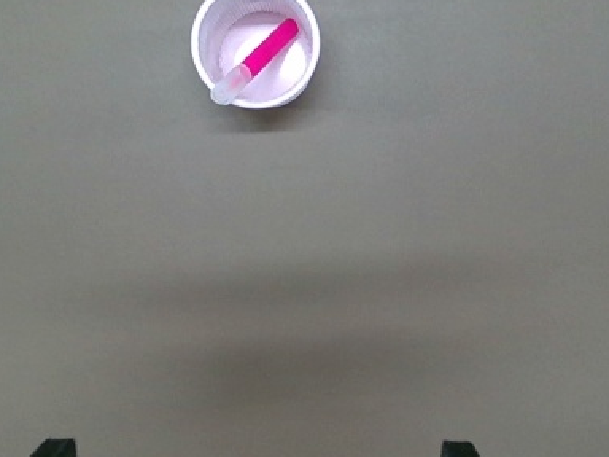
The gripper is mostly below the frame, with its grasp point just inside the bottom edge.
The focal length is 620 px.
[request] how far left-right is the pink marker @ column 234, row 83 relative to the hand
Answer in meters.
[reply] left: 0.036
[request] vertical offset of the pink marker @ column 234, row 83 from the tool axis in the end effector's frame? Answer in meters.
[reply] up: 0.134
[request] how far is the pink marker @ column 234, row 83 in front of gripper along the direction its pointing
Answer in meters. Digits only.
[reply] 0.272
